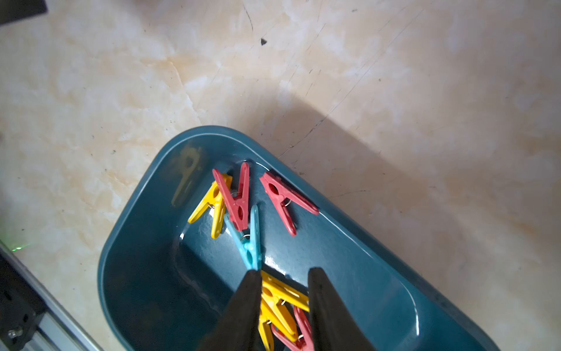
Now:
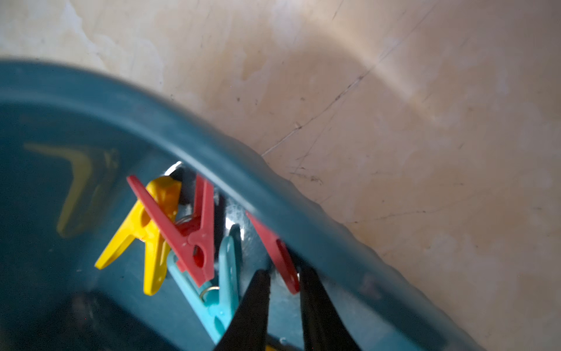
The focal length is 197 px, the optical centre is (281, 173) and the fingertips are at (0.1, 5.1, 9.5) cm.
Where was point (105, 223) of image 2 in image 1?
[192, 200]
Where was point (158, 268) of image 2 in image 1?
[218, 223]
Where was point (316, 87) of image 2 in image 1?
[299, 126]
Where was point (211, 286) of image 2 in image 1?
[245, 234]
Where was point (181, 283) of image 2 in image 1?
[230, 230]
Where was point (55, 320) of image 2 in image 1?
[163, 253]
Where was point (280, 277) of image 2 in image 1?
[284, 226]
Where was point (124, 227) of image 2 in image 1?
[204, 198]
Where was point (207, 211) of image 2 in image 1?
[246, 189]
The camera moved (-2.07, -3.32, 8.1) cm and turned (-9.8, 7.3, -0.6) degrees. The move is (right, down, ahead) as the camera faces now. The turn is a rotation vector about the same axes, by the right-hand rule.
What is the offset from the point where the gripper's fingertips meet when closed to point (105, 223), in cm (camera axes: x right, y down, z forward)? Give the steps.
Same point in image 1: (192, 200)
Lens distortion: small
Without the rotation = (192, 200) rotated by (9.8, -7.3, 0.6) degrees = (161, 166)
Shift in y = 166 - 223 = -57 px
Pixels from centre = 166 - 173 = -7 px
Depth = (focal length · move down - pixels from centre · move ahead) / shift = (197 · (-3.32) - (-7) · 8.1) / (-57) = (-654.04 - (-56.7)) / (-57) = -597.34 / (-57) = 10.5 cm
Right of the camera ≈ -9.4 cm
Down from the camera ≈ 2.5 cm
Offset = (right, down, depth) - fingertips = (-9.4, 2.5, 10.5) - (0.1, 5.1, 9.5) = (-9.5, -2.6, 1.0) cm
Between the fingers? no
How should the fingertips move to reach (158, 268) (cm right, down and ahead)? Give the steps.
Same point in image 1: (218, 223)
Lens distortion: small
Without the rotation = (218, 223) rotated by (9.8, -7.3, 0.6) degrees = (191, 189)
Shift in y = 189 - 268 = -79 px
Pixels from centre = 189 - 173 = 16 px
Depth = (focal length · move down - pixels from centre · move ahead) / shift = (197 · (-3.32) - 16 · 8.1) / (-79) = (-654.04 - 129.6) / (-79) = -783.64 / (-79) = 9.9 cm
Right of the camera ≈ -6.2 cm
Down from the camera ≈ 4.5 cm
Offset = (right, down, depth) - fingertips = (-6.2, 4.5, 9.9) - (0.1, 5.1, 9.5) = (-6.3, -0.6, 0.4) cm
Between the fingers? no
